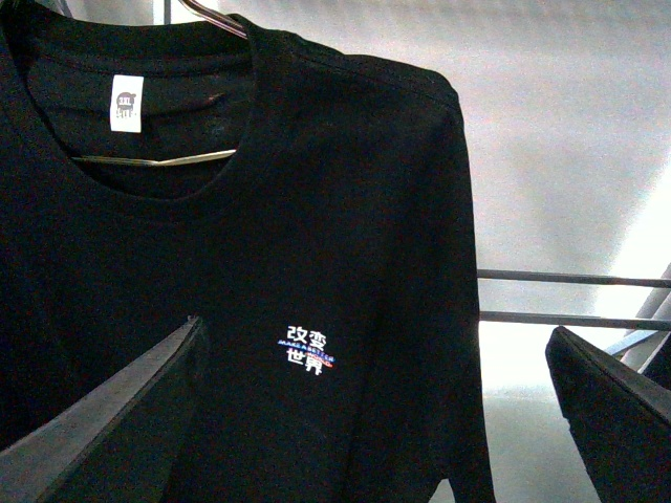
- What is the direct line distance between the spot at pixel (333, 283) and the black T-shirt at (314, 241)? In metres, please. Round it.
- About 0.04 m.
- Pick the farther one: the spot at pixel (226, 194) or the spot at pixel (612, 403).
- Probably the spot at pixel (226, 194).
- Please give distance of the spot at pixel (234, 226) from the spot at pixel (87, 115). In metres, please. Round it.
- Somewhere around 0.11 m.
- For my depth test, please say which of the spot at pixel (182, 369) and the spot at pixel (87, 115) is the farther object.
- Probably the spot at pixel (87, 115).
